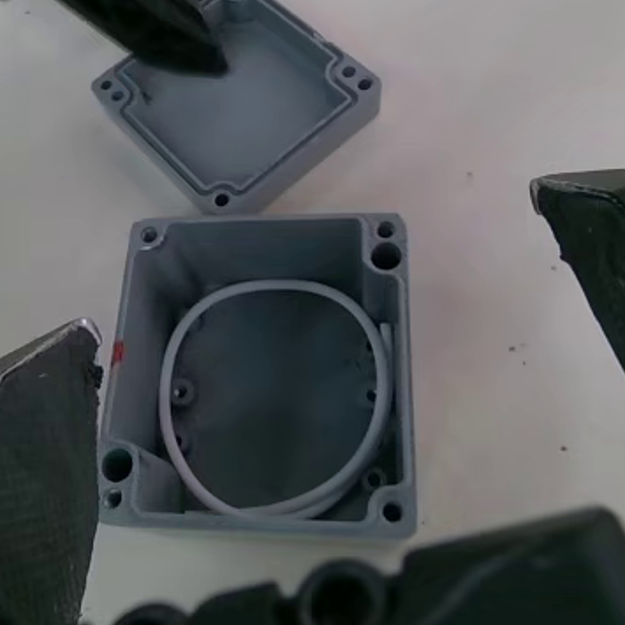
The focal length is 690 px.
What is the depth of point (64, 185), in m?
0.236
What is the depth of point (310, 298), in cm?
19.0
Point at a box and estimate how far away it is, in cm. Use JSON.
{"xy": [266, 404], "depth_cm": 18.2}
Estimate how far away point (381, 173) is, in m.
0.217
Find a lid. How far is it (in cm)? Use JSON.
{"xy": [236, 106], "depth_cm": 22.9}
